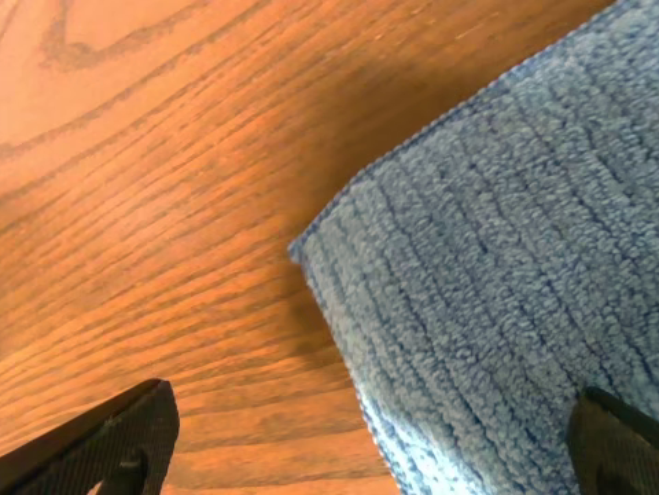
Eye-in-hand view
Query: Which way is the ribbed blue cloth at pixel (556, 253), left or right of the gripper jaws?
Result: right
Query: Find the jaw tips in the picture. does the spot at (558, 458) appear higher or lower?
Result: lower
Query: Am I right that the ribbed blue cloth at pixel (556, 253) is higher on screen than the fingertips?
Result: yes
